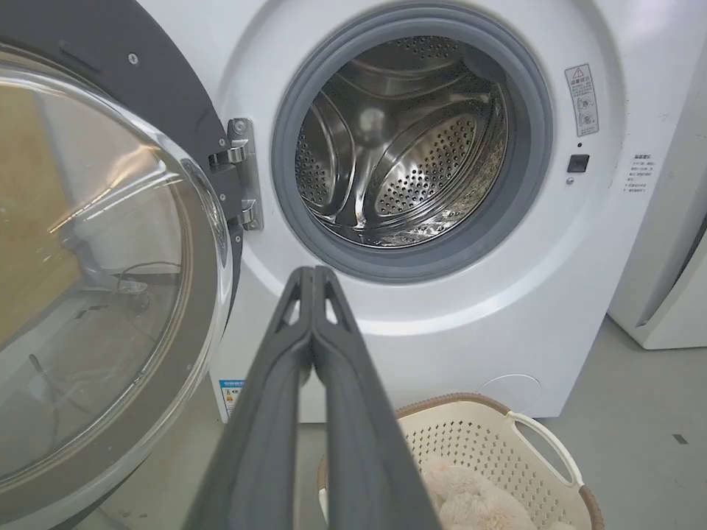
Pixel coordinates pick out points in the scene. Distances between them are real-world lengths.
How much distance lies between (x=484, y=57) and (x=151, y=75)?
13.68 inches

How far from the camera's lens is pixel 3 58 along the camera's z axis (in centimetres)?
18.2

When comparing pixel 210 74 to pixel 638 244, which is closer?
pixel 210 74

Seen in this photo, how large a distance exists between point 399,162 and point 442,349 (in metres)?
0.437

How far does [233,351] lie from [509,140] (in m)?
0.491

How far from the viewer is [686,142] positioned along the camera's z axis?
700mm

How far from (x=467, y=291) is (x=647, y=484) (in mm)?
443

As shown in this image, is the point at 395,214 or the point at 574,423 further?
the point at 395,214

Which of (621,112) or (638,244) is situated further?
(638,244)

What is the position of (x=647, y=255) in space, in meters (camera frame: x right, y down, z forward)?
(0.643, -0.020, 0.822)

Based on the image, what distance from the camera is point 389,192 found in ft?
2.782

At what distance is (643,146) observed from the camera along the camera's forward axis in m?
0.429

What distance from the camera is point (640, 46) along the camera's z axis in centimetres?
37.6

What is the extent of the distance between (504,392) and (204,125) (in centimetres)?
60.5

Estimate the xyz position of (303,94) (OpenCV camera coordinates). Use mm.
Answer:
(-57, -192, 394)

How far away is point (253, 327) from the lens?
1.719 feet

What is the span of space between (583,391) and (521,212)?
1.624 feet

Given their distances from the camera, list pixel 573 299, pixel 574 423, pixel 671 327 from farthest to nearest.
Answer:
pixel 671 327, pixel 574 423, pixel 573 299

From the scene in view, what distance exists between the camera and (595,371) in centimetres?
81.0

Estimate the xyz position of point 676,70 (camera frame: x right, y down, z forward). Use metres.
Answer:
(0.347, -0.209, 0.389)

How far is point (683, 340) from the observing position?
32.99 inches

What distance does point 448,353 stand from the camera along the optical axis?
0.574 metres

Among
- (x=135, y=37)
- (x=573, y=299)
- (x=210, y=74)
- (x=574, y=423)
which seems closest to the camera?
(x=135, y=37)
